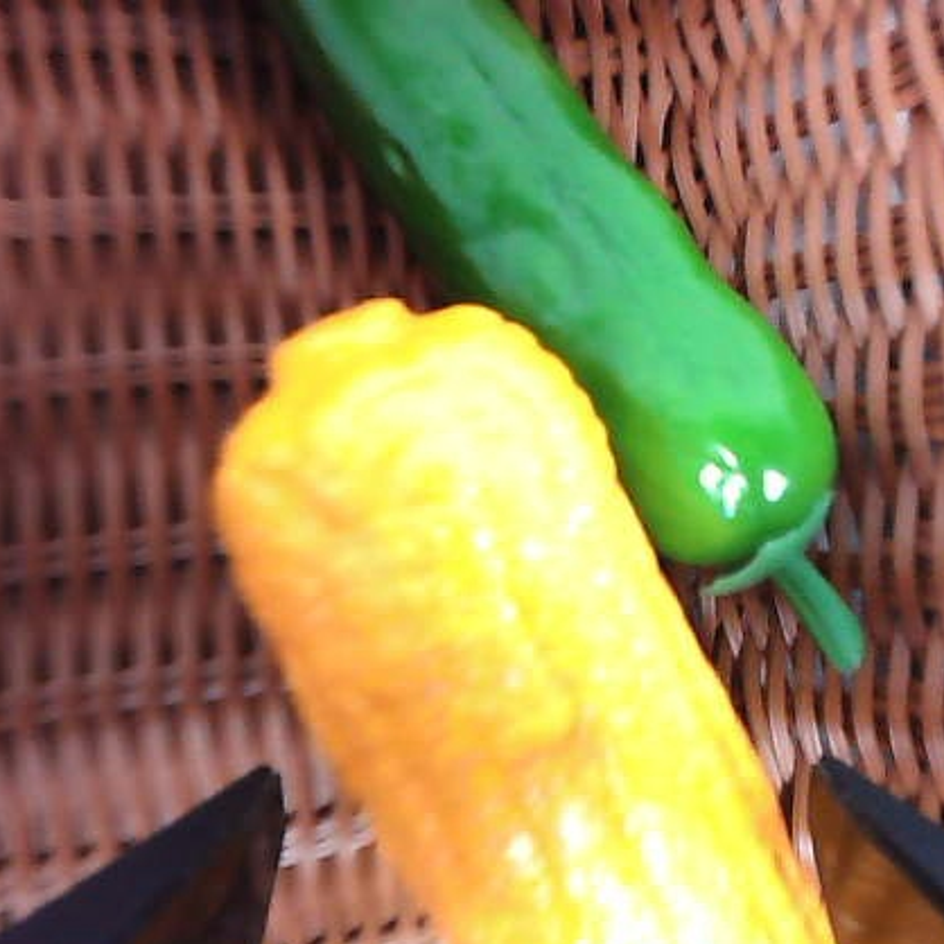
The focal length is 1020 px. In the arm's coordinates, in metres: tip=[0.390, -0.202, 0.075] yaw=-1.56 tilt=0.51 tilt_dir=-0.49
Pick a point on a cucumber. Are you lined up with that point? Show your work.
Cucumber: pixel (579, 249)
Where the gripper would land: (558, 789)
Offset right in the image: about 0.006 m
Offset up in the image: about 0.070 m
Image right, in the arm's axes = (cos(yaw), sin(yaw)) = (cos(-1.56), sin(-1.56)) = (0.011, -1.000)
Image up, in the arm's axes = (-sin(yaw), cos(yaw)) = (1.000, 0.011)
Move = offset right * image right + offset up * image up = 0.006 * (0.011, -1.000) + 0.070 * (1.000, 0.011) = (0.070, -0.005) m
Target = tip + move = (0.390, -0.202) + (0.070, -0.005) = (0.460, -0.207) m
Length of the move = sqrt(0.070^2 + (-0.005)^2) = 0.070 m
Lined up (within 0.02 m)? 0.070 >= 0.02, so no
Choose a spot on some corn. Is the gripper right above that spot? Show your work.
Corn: pixel (513, 746)
Where the gripper would land: (558, 789)
Offset right in the image: about -0.007 m
Offset up in the image: about 0.006 m
Image right, in the arm's axes = (cos(yaw), sin(yaw)) = (cos(-1.56), sin(-1.56)) = (0.011, -1.000)
Image up, in the arm's axes = (-sin(yaw), cos(yaw)) = (1.000, 0.011)
Move = offset right * image right + offset up * image up = -0.007 * (0.011, -1.000) + 0.006 * (1.000, 0.011) = (0.006, 0.007) m
Target = tip + move = (0.390, -0.202) + (0.006, 0.007) = (0.396, -0.195) m
Length of the move = sqrt(0.006^2 + 0.007^2) = 0.009 m
Lined up (within 0.02 m)? 0.009 < 0.02, so yes
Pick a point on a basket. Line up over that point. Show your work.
Basket: pixel (105, 450)
Where the gripper would land: (558, 789)
Offset right in the image: about -0.057 m
Offset up in the image: about 0.046 m
Image right, in the arm's axes = (cos(yaw), sin(yaw)) = (cos(-1.56), sin(-1.56)) = (0.011, -1.000)
Image up, in the arm's axes = (-sin(yaw), cos(yaw)) = (1.000, 0.011)
Move = offset right * image right + offset up * image up = -0.057 * (0.011, -1.000) + 0.046 * (1.000, 0.011) = (0.045, 0.058) m
Target = tip + move = (0.390, -0.202) + (0.045, 0.058) = (0.435, -0.144) m
Length of the move = sqrt(0.045^2 + 0.058^2) = 0.073 m
Lined up to begin with (within 0.02 m)? 0.073 >= 0.02, so no
